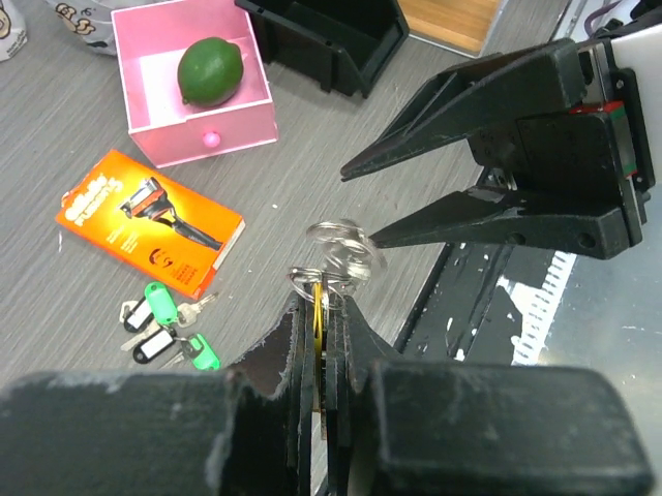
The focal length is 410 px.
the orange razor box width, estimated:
10 centimetres
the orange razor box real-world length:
18 centimetres
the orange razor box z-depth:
43 centimetres
